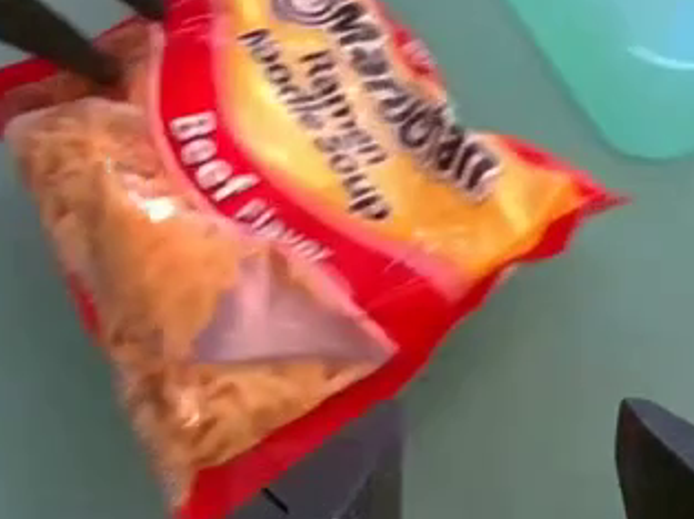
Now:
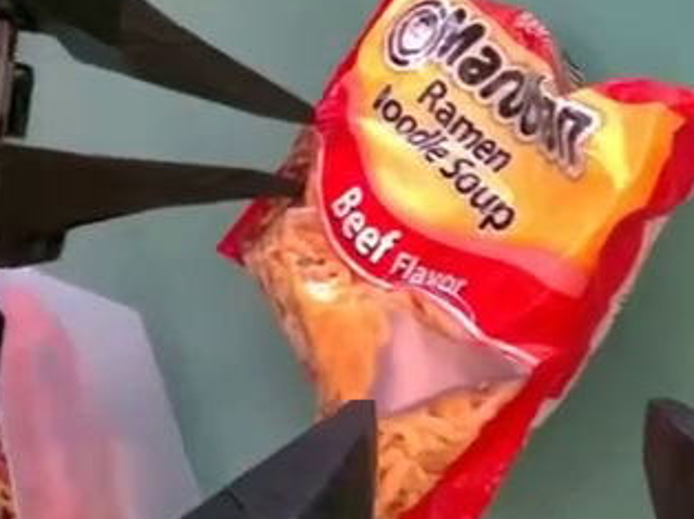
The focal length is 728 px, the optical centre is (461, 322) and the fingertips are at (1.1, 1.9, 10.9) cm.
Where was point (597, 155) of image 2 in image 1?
[497, 194]
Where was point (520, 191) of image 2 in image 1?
[400, 192]
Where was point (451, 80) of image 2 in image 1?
[341, 59]
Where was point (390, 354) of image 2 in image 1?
[234, 300]
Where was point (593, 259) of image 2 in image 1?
[479, 279]
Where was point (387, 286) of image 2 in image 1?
[234, 228]
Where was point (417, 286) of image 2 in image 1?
[271, 240]
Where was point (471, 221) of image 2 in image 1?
[341, 200]
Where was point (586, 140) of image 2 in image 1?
[491, 178]
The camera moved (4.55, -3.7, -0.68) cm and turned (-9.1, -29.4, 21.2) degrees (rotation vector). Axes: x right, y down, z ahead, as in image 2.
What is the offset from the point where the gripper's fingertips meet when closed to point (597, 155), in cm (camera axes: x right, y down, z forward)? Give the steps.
In image 1: (497, 194)
Lens distortion: small
With the camera's turn undone = (497, 194) rotated by (9.1, 29.4, -21.2) degrees = (833, -45)
Parallax in x = 833 - 597 = 236 px
Pixels from centre = 833 - 461 = 372 px
Depth = (focal length · move right - pixels from centre · move ahead) / parallax = (728 · 4.55 - 372 · (-0.68)) / 236 = (3312.4 - (-252.96)) / 236 = 3565.36 / 236 = 15.1 cm
Right of the camera = (x - centre x) · depth / focal length = (597 - 461) · 15.1 / 728 = 2.8 cm
Down from the camera = (y - centre y) · depth / focal length = (155 - 322) · 15.1 / 728 = -3.5 cm
From the fingertips = (right, down, depth) - fingertips = (2.8, -3.5, 15.1) - (1.1, 1.9, 10.9) = (1.7, -5.4, 4.2) cm
Between the fingers? no
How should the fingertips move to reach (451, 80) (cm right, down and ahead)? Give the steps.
In image 1: (341, 59)
Lens distortion: small
With the camera's turn undone = (341, 59) rotated by (9.1, 29.4, -21.2) degrees = (601, -89)
Parallax in y = -89 - 80 = -169 px
Pixels from centre = -89 - 322 = -411 px
Depth = (focal length · move down - pixels from centre · move ahead) / parallax = (728 · (-3.7) - (-411) · (-0.68)) / (-169) = (-2693.6 - 279.48) / (-169) = -2973.08 / (-169) = 17.6 cm
Right of the camera = (x - centre x) · depth / focal length = (451 - 461) · 17.6 / 728 = -0.2 cm
Down from the camera = (y - centre y) · depth / focal length = (80 - 322) · 17.6 / 728 = -5.9 cm
From the fingertips = (right, down, depth) - fingertips = (-0.2, -5.9, 17.6) - (1.1, 1.9, 10.9) = (-1.3, -7.8, 6.7) cm
Between the fingers? no
